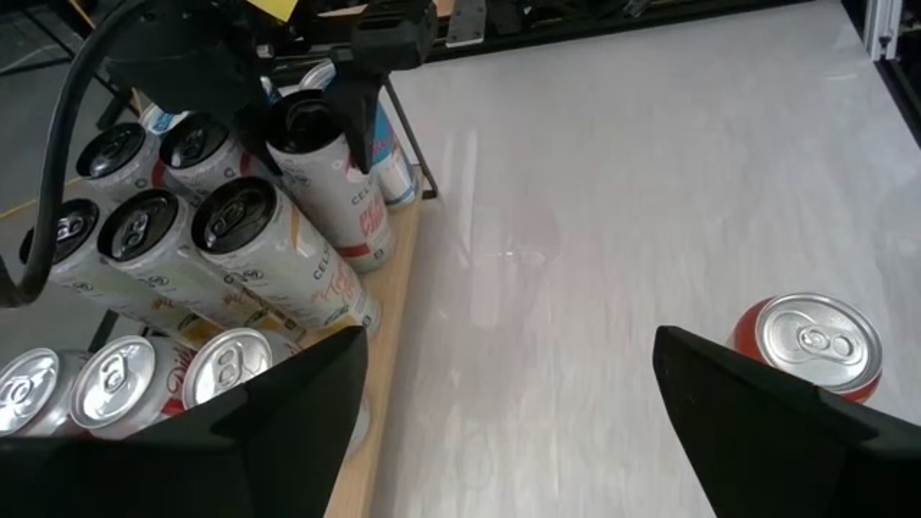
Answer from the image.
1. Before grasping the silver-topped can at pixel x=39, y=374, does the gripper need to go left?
Yes
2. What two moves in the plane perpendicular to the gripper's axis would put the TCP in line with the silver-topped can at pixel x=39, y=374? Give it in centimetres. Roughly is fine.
Left: 27 cm / down: 11 cm
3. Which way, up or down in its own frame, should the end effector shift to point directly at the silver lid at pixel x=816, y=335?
Down
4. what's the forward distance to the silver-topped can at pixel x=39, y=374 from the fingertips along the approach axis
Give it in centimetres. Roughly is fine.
Roughly 15 cm
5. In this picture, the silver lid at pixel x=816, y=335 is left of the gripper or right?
Right
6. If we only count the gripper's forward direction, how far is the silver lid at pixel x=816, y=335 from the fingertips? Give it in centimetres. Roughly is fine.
Roughly 11 cm
